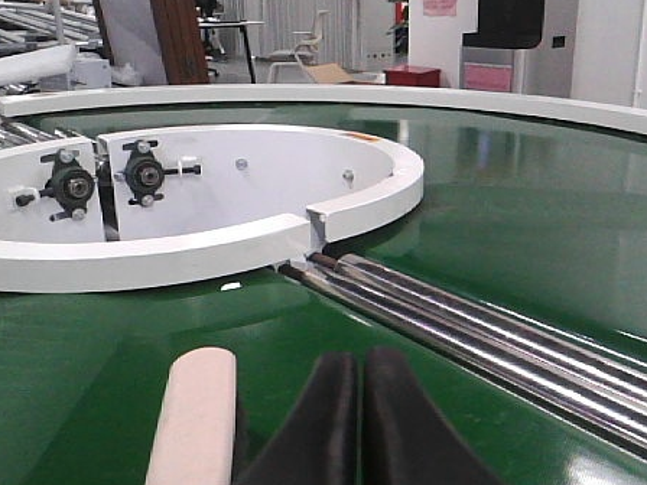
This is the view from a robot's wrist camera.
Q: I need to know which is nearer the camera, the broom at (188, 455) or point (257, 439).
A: the broom at (188, 455)
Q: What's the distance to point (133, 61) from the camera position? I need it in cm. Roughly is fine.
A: 225 centimeters
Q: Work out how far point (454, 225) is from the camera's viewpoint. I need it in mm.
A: 794 millimeters
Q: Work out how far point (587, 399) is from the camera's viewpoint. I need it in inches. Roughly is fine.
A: 18 inches
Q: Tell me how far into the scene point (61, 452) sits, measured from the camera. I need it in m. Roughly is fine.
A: 0.42 meters
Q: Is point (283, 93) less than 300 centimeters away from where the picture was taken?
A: yes
